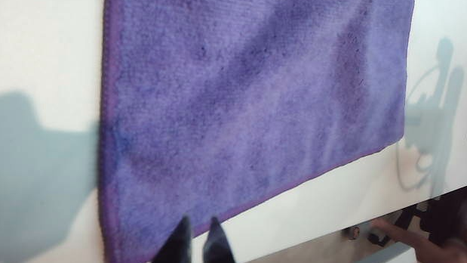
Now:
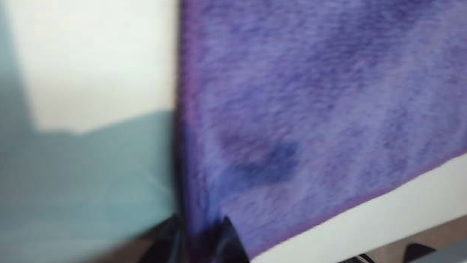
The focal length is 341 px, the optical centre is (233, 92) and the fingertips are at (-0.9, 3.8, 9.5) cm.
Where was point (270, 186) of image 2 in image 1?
[167, 193]
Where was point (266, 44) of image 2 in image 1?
[158, 99]
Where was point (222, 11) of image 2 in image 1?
[128, 79]
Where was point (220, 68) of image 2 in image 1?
[128, 112]
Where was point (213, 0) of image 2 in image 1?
[122, 73]
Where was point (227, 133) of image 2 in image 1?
[135, 156]
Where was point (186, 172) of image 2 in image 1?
[104, 178]
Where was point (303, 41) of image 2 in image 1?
[182, 96]
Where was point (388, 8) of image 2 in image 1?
[233, 78]
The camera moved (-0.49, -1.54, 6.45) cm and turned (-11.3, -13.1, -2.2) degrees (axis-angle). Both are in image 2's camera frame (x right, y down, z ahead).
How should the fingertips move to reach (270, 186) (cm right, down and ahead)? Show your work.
Same point in image 1: (167, 193)
Lens distortion: small
With the camera's turn undone = (167, 193) rotated by (11.3, 13.1, 2.2) degrees = (245, 121)
Parallax in y = 121 - 186 = -65 px
Pixels from centre = 121 - 92 = 29 px
Depth = (focal length · move down - pixels from centre · move ahead) / parallax = (341 · (-1.54) - 29 · 6.45) / (-65) = (-525.14 - 187.05) / (-65) = -712.19 / (-65) = 11.0 cm
Right of the camera = (x - centre x) · depth / focal length = (270 - 233) · 11.0 / 341 = 1.2 cm
Down from the camera = (y - centre y) · depth / focal length = (186 - 92) · 11.0 / 341 = 3.0 cm
Offset = (right, down, depth) - fingertips = (1.2, 3.0, 11.0) - (-0.9, 3.8, 9.5) = (2.1, -0.8, 1.5) cm
If I closed now, would that point be between the fingertips? no
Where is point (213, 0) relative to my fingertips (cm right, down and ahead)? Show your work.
Same point in image 1: (122, 73)
Lens distortion: small
With the camera's turn undone = (122, 73) rotated by (11.3, 13.1, 2.2) degrees = (204, 3)
Parallax in x = 204 - 213 = -9 px, too small to triangulate
Estimated depth ≈ 8.1 cm
Right of the camera = (x - centre x) · depth / focal length = (213 - 233) · 8.1 / 341 = -0.5 cm
Down from the camera = (y - centre y) · depth / focal length = (0 - 92) · 8.1 / 341 = -2.2 cm
Offset = (right, down, depth) - fingertips = (-0.5, -2.2, 8.1) - (-0.9, 3.8, 9.5) = (0.4, -6.0, -1.4) cm
If I closed now, would that point be between the fingertips? no
